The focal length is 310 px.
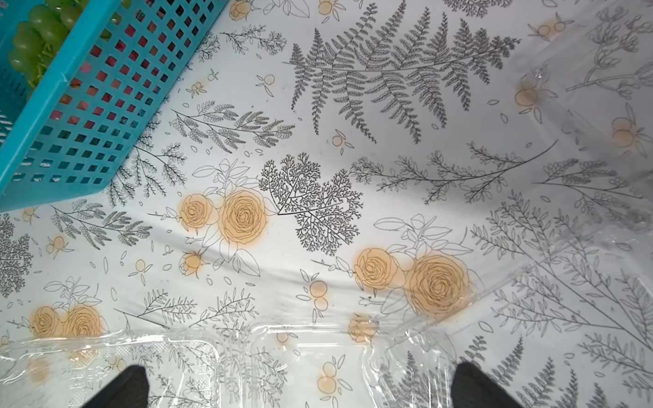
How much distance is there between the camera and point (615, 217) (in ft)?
0.679

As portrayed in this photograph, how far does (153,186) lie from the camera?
0.827 ft

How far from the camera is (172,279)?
9.53 inches

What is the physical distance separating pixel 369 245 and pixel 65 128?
211 millimetres

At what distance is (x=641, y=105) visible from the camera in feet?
0.691

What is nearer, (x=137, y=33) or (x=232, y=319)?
(x=137, y=33)

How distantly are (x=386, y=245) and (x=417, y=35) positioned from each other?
14.3 centimetres

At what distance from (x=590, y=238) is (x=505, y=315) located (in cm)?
6.6

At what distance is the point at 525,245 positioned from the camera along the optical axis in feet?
0.695

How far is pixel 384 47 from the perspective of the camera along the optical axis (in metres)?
0.236

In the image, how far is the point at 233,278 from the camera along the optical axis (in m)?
0.235

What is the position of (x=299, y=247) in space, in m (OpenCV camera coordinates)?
(-0.021, 0.030, 0.231)

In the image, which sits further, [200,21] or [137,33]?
[200,21]

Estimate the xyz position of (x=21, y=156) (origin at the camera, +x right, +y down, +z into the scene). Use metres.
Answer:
(-0.163, -0.024, 0.150)

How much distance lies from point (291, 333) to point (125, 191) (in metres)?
0.182

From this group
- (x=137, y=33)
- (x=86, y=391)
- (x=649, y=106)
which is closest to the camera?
(x=137, y=33)

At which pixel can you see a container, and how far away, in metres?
(280, 405), 0.222 metres

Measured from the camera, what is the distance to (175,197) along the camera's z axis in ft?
0.815
